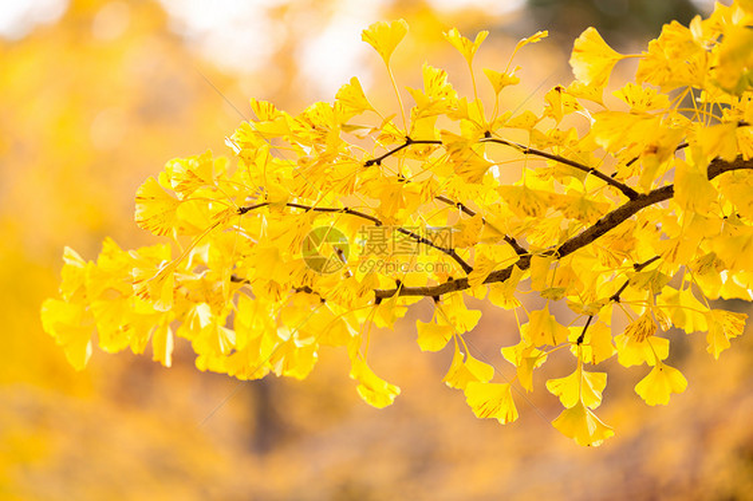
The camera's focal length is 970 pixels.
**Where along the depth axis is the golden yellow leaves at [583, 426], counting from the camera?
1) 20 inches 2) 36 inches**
2)

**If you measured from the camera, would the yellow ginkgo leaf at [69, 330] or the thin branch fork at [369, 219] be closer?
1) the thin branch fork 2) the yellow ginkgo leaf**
1)

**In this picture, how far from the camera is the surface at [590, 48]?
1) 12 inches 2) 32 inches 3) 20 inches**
2)

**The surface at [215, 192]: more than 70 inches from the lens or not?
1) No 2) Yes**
1)

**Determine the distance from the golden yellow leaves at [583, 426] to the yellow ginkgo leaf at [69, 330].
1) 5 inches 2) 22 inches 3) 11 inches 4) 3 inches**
2)

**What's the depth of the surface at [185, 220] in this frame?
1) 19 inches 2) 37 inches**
2)

